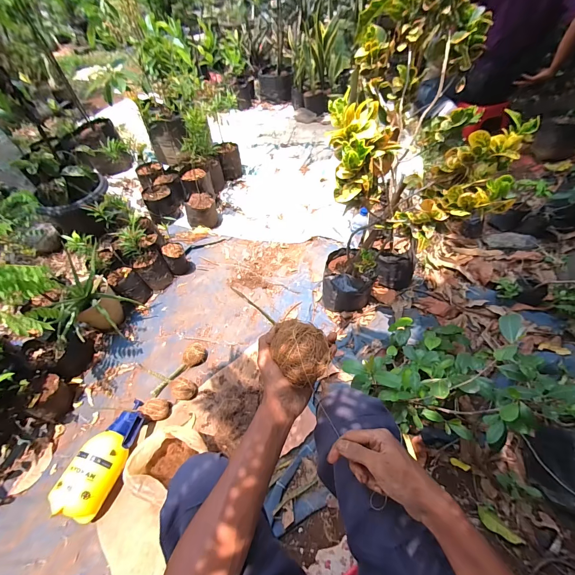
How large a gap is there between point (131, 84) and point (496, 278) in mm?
2170

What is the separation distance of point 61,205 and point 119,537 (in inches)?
53.15

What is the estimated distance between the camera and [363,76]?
107.3 cm

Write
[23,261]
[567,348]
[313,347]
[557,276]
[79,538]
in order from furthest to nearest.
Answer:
[23,261] > [557,276] > [567,348] > [79,538] > [313,347]

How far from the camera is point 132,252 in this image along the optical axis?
1.24 m

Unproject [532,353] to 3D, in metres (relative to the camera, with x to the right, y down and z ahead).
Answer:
(0.817, 0.219, 0.996)

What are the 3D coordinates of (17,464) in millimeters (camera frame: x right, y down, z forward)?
(-871, 570, 962)

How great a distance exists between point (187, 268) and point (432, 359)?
1.08m

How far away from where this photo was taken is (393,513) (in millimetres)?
407

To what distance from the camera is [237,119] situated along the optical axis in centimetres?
243.9

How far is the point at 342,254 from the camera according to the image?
1.13 m

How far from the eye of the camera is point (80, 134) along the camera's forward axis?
1.92m

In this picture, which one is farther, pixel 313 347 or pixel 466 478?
pixel 466 478

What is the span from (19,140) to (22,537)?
2142mm

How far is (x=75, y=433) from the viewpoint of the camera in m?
1.00

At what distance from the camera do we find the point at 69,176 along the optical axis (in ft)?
4.60

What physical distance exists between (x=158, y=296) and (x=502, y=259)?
4.812 feet

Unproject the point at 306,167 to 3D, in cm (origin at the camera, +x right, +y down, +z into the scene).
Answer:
(11.7, -73.9, 183.5)

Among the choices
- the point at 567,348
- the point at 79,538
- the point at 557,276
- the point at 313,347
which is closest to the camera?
the point at 313,347

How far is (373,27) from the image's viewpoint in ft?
3.41

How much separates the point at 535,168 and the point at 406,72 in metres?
1.12

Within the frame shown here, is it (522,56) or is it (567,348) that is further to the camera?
(522,56)
